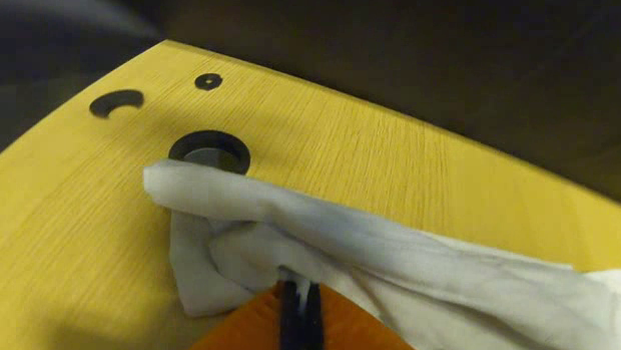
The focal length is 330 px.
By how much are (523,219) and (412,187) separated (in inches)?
4.08

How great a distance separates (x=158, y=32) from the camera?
25.6 centimetres

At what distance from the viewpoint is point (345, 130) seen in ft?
0.767

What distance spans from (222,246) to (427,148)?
175mm

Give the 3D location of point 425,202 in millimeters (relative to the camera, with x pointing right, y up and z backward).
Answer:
(76, -21, -203)

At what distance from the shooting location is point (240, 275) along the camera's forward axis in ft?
0.467

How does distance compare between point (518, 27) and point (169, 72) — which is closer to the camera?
point (518, 27)

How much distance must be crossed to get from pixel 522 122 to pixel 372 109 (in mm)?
129

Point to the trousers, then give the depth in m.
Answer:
(425, 273), 0.142 m

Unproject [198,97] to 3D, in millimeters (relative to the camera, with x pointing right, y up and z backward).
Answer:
(-85, 65, -225)

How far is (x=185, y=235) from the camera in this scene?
5.93 inches

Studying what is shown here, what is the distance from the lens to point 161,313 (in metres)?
0.125

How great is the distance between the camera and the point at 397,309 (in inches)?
5.44

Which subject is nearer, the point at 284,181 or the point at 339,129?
the point at 284,181

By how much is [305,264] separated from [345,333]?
0.165ft

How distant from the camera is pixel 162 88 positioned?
22.5cm

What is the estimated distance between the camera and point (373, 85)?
0.798 ft
